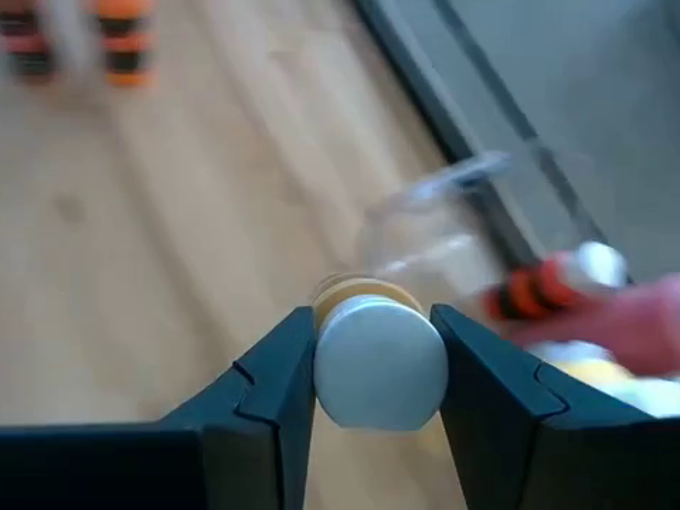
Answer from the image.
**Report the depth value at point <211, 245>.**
That's 30.8 cm.

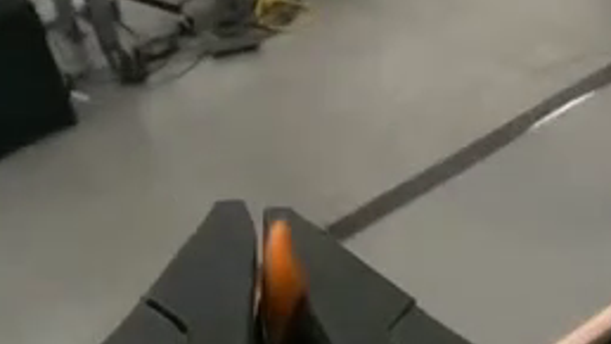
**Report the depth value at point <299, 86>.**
That's 256.8 cm.

